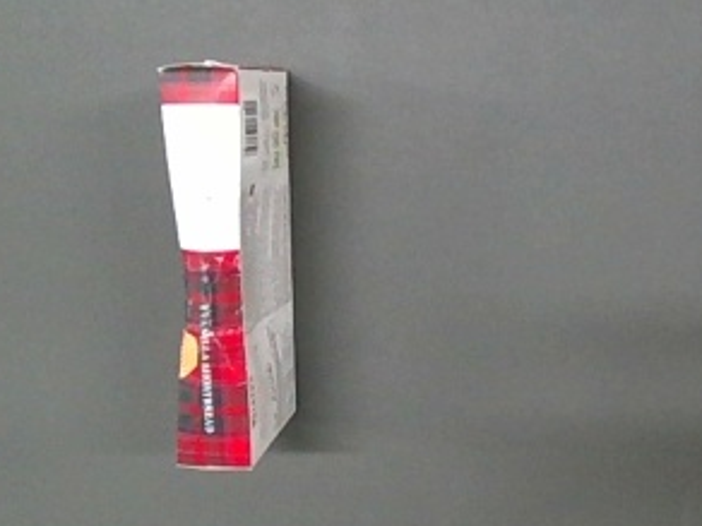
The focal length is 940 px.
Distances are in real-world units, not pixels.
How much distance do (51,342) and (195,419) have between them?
0.440 ft

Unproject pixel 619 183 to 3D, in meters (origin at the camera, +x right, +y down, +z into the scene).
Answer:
(0.152, -0.046, 0.516)

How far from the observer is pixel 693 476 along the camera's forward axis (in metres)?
0.543

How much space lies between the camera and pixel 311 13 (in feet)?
1.727

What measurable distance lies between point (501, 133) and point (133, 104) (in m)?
0.207

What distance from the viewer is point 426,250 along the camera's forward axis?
0.542 metres

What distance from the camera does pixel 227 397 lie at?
0.470 metres

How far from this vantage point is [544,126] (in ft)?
1.697

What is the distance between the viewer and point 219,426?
473 millimetres

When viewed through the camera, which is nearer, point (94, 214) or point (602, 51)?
point (602, 51)

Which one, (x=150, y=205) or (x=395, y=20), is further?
(x=150, y=205)

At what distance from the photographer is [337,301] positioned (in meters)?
0.557

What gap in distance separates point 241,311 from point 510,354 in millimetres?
170

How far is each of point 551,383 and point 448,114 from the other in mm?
170

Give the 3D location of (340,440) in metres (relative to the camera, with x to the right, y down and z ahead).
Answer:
(-0.005, 0.108, 0.574)

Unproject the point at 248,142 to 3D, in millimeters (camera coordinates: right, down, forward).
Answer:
(-47, -57, 460)

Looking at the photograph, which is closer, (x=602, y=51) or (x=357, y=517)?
(x=602, y=51)

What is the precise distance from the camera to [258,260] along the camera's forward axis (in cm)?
48.8

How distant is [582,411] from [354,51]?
0.815 feet

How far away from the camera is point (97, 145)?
56.0 centimetres

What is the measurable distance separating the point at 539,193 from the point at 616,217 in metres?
0.046
